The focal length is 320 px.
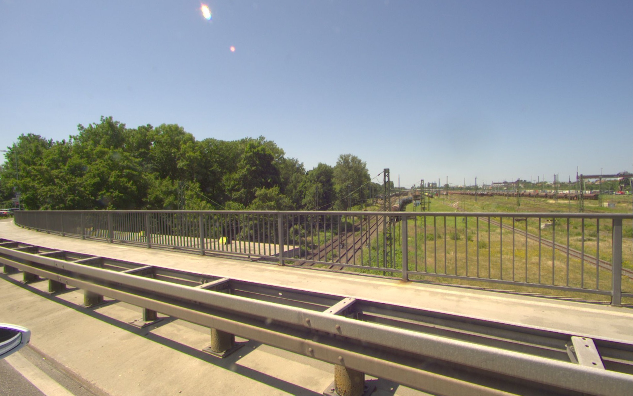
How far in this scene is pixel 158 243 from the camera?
9666mm

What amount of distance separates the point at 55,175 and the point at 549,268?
6033cm

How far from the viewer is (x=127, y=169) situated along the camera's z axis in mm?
51025

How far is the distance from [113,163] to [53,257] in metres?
49.4

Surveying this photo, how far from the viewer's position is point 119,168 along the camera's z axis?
49.1 m

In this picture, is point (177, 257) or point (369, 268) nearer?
point (177, 257)

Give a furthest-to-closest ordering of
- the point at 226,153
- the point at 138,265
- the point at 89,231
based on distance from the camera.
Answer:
1. the point at 226,153
2. the point at 89,231
3. the point at 138,265

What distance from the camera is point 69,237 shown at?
12.4m

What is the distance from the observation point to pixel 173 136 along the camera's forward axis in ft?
214

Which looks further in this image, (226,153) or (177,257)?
(226,153)

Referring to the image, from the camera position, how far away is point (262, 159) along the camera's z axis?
232 feet

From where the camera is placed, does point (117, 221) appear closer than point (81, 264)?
No

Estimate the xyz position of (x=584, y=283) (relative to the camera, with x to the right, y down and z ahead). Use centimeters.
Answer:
(2636, 752, 3187)

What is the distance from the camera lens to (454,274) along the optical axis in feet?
121

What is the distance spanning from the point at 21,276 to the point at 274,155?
7066 cm

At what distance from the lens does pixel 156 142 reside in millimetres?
69039

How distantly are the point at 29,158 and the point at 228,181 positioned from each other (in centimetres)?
3241

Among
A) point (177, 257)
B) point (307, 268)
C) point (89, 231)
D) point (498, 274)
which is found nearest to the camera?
point (177, 257)

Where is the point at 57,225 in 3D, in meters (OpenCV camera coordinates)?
(-10.89, 0.86, 13.62)

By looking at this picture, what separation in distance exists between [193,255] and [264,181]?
60720 millimetres

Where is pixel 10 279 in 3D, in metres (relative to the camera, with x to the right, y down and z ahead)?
(-5.74, 1.36, 6.06)

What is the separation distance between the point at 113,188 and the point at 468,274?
43923 millimetres

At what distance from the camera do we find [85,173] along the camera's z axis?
42009 millimetres
